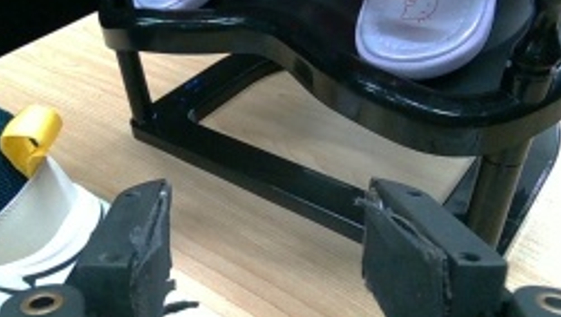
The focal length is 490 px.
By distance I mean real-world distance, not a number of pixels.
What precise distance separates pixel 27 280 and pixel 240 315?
0.116 metres

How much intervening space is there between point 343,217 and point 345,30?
10.3cm

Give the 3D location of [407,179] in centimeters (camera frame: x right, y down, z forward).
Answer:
(7.9, 1.4, 31.5)

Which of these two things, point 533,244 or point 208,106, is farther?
point 208,106

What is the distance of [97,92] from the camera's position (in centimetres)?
43.1

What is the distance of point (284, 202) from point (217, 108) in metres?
0.129

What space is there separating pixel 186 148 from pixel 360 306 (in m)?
0.163

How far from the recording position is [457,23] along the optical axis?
202mm

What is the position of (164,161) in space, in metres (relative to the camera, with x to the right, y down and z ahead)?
(-0.084, 0.003, 0.344)

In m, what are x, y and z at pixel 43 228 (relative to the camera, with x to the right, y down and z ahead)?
(-0.129, 0.038, 0.249)

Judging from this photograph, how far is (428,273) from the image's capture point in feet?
0.259

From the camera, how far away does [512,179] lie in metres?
0.211

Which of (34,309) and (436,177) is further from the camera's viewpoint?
(436,177)

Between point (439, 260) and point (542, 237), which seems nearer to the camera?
point (439, 260)

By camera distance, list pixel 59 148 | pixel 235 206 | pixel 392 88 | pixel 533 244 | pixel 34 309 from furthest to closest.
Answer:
pixel 59 148, pixel 235 206, pixel 533 244, pixel 392 88, pixel 34 309

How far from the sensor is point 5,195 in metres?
0.236

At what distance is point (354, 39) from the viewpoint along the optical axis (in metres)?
0.225

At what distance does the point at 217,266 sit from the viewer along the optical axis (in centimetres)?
26.7

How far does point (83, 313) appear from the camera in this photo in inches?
2.47

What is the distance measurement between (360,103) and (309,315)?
0.108 m

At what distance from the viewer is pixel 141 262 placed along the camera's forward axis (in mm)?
75

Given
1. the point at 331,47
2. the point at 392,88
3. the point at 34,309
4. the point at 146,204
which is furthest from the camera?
the point at 331,47

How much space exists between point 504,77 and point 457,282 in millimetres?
137
